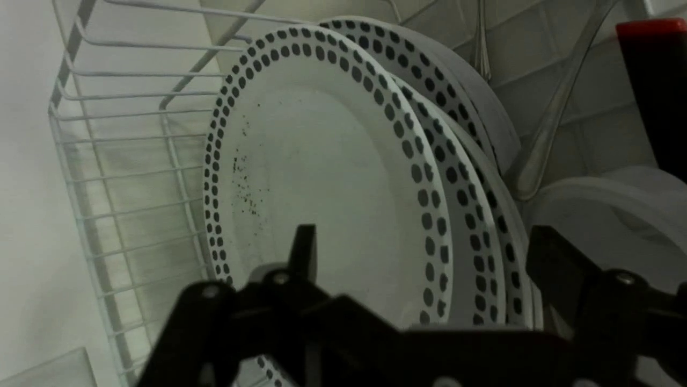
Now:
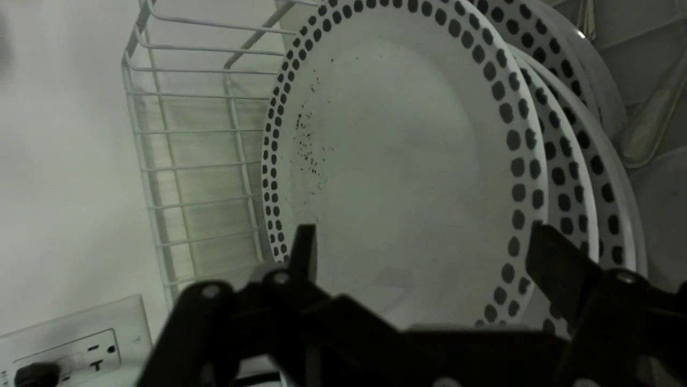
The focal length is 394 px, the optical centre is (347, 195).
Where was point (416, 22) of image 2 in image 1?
[325, 69]
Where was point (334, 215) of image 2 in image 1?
[274, 251]
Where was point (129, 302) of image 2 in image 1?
[74, 356]
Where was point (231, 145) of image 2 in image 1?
[172, 184]
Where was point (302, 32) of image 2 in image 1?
[228, 80]
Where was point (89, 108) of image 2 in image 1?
[17, 161]
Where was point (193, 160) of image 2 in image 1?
[133, 203]
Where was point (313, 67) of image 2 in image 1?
[242, 112]
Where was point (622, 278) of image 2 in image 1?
on the gripper
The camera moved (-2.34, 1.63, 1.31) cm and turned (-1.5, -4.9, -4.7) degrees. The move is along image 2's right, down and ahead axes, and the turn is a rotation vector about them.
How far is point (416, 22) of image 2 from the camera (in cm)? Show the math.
In image 1: (325, 69)
Lens distortion: small
With the camera's turn undone = (325, 69) rotated by (1.5, 4.9, 4.7) degrees = (370, 58)
Disparity in x = 370 - 416 = -46 px
Pixels from centre = 370 - 347 = 23 px
Depth = (focal length * move right - pixels from centre * move ahead) / disparity = (394 * (-2.34) - 23 * 1.31) / (-46) = (-921.96 - 30.13) / (-46) = -952.09 / (-46) = 20.7 cm
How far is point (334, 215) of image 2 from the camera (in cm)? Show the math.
In image 1: (274, 251)
Lens distortion: small
With the camera's turn undone = (274, 251) rotated by (1.5, 4.9, 4.7) degrees = (305, 235)
Disparity in x = 305 - 334 = -29 px
Pixels from centre = 305 - 347 = -42 px
Depth = (focal length * move right - pixels from centre * move ahead) / disparity = (394 * (-2.34) - (-42) * 1.31) / (-29) = (-921.96 - (-55.02)) / (-29) = -866.94 / (-29) = 29.9 cm
